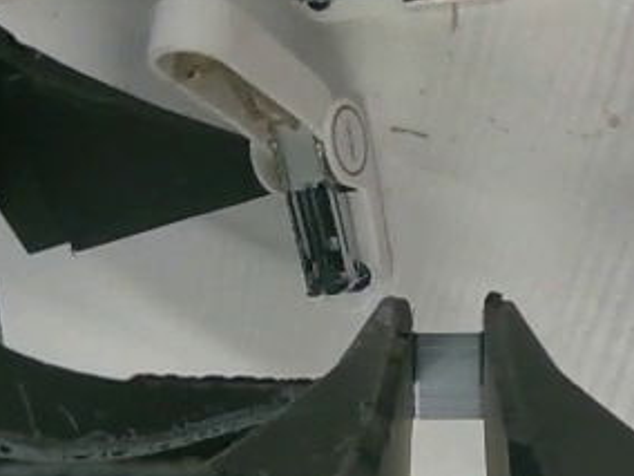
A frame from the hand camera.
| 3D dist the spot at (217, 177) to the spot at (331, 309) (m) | 0.058 |
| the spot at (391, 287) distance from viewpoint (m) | 0.276 |
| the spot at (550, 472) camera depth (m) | 0.074 |
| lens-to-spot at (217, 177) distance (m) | 0.269 |
